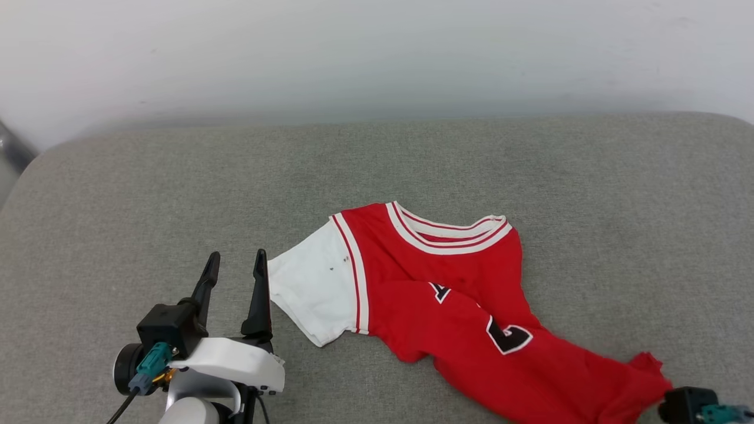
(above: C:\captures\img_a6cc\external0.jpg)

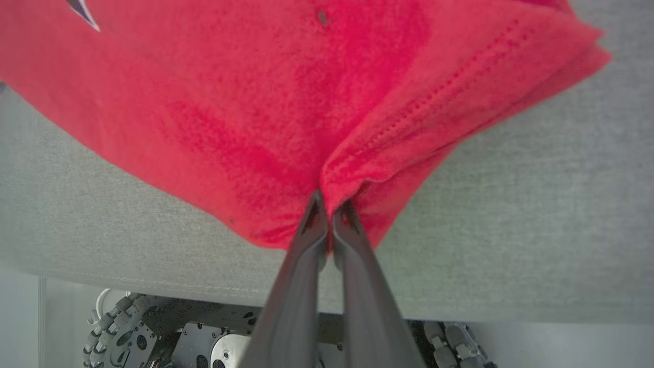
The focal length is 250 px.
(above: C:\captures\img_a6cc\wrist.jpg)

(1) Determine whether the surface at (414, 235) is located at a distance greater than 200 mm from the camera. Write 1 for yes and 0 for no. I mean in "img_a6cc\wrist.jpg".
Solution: 0
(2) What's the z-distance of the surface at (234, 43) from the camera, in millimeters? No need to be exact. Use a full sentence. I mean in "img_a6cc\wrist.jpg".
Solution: From where the picture was taken, the surface at (234, 43) is about 108 mm away.
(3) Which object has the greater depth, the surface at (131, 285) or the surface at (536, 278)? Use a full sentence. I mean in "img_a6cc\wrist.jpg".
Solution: Comparing the surface at (131, 285) with the surface at (536, 278), the object at greater depth is the surface at (131, 285).
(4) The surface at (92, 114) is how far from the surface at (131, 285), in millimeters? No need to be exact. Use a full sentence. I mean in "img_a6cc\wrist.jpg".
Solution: In the real scene, the surface at (131, 285) and the surface at (92, 114) are separated by 117 mm, point to point.
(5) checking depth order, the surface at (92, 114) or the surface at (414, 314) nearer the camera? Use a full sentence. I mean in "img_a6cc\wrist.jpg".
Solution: Of the two, the surface at (92, 114) and the surface at (414, 314), the one nearest the camera is the surface at (414, 314).
